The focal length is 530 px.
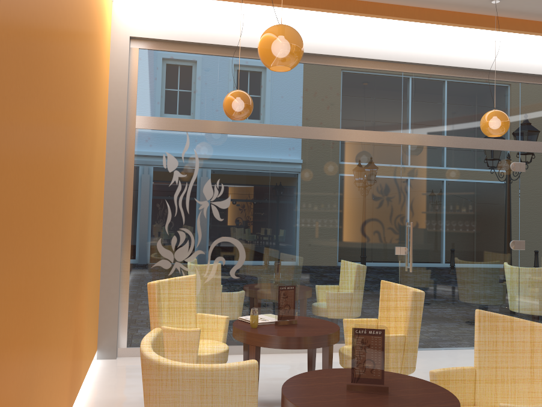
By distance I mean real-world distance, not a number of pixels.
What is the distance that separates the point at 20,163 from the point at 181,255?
386cm

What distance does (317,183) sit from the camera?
6308 mm

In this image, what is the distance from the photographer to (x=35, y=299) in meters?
2.56

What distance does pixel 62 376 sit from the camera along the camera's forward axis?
3.44 metres

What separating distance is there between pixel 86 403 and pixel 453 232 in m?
4.61

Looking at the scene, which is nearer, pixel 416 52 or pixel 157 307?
pixel 157 307

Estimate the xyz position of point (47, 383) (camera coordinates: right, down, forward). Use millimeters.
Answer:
(-1237, 995, 2952)

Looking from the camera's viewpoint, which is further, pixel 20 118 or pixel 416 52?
pixel 416 52

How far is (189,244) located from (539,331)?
3.80 m

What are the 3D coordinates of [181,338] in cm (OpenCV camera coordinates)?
(-69, 104, 410)

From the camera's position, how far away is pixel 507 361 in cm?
319

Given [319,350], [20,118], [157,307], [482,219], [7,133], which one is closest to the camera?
[7,133]

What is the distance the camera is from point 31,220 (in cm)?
240

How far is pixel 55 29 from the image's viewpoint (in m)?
2.76

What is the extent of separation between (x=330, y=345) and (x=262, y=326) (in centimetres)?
56

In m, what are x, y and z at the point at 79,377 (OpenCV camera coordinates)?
(-1.54, 1.41, 4.30)

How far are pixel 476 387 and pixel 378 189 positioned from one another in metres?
3.48

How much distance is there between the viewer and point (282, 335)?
3.96 metres

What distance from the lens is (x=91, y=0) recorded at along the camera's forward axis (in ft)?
13.3

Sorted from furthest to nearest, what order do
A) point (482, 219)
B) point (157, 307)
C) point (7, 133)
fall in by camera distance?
point (482, 219) > point (157, 307) > point (7, 133)

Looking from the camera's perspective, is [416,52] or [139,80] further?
[416,52]

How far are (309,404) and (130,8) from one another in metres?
4.84

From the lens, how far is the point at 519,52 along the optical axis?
683 centimetres
